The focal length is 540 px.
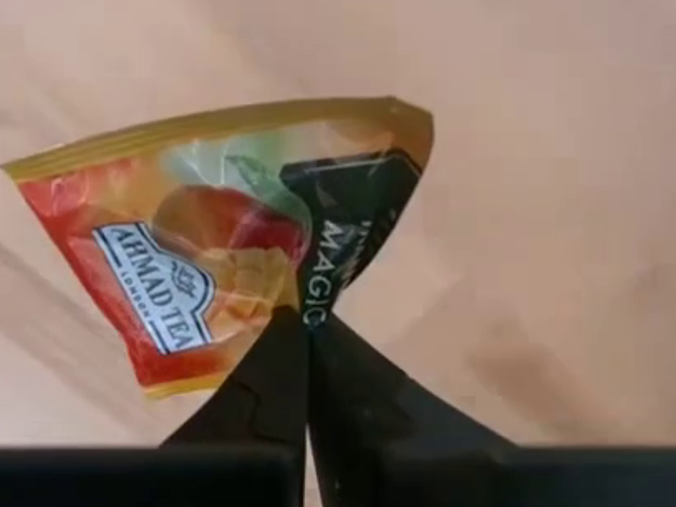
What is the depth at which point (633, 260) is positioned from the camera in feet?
0.62

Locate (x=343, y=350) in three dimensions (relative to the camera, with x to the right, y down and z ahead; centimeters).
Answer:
(0.1, 1.5, 8.5)

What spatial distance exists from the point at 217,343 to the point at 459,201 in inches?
3.70

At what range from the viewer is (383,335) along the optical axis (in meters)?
0.18

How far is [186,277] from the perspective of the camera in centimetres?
10.2

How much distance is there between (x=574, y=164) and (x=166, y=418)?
0.15m

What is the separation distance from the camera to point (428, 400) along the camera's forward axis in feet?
0.23

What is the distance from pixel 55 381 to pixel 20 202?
60 millimetres

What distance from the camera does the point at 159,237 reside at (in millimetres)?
98

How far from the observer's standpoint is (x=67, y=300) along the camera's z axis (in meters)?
0.16

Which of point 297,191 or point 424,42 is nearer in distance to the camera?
point 297,191

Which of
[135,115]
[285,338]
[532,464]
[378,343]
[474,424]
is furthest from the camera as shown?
[378,343]

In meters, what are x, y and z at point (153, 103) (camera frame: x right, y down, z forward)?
(-0.052, -0.043, 0.146)

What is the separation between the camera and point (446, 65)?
0.523ft

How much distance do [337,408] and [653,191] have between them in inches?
5.87

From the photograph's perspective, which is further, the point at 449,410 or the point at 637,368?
the point at 637,368

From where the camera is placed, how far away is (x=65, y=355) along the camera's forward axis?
163 millimetres

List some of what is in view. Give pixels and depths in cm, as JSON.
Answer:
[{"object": "dark label", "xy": [315, 297], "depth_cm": 10.4}]
